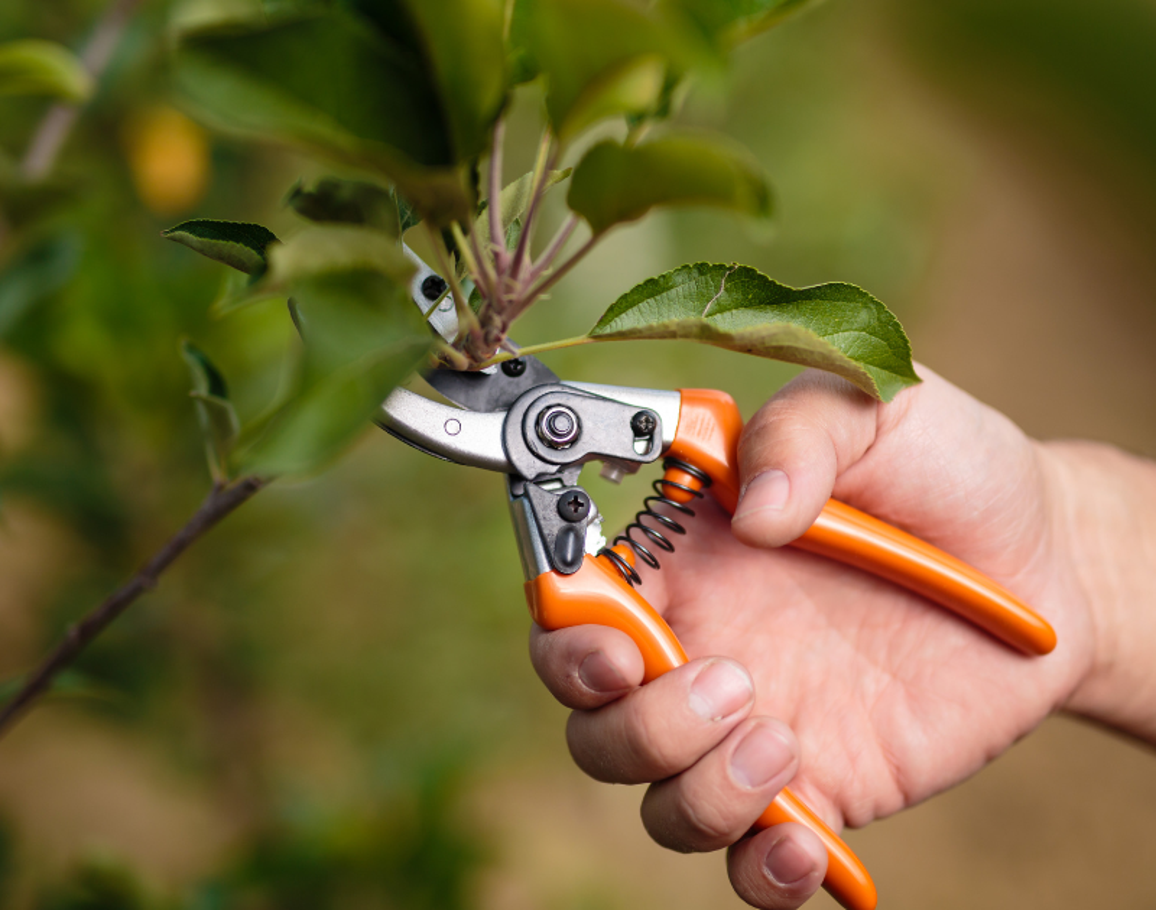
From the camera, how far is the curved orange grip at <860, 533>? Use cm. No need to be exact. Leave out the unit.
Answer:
26
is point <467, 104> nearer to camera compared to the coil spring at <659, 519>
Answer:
yes
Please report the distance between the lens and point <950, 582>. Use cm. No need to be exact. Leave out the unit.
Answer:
27
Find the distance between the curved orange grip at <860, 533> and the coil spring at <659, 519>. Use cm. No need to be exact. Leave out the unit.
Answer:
5
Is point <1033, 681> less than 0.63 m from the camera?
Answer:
yes
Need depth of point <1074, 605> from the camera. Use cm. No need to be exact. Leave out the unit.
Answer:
32
